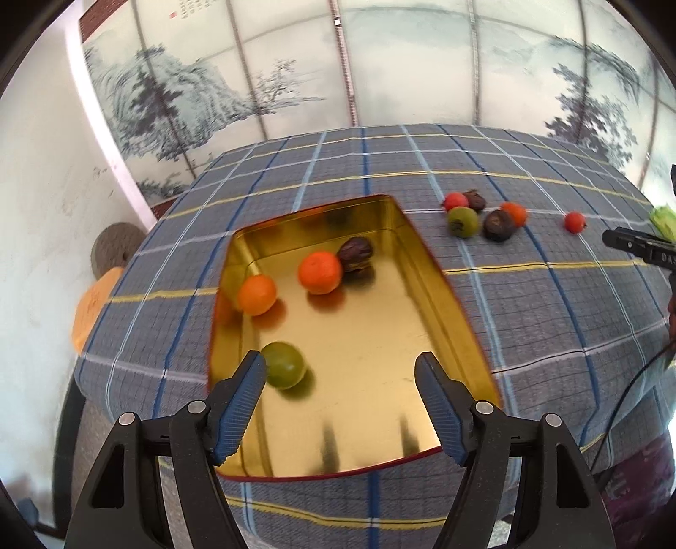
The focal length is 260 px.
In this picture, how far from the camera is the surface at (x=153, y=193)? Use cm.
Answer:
128.9cm.
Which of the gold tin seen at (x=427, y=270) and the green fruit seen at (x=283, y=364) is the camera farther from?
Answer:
The gold tin.
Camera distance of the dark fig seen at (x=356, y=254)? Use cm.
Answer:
23.7cm.
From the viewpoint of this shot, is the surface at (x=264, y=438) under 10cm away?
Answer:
No.
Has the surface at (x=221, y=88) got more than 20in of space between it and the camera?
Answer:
Yes.
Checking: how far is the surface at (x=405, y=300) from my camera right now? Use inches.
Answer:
8.9in.
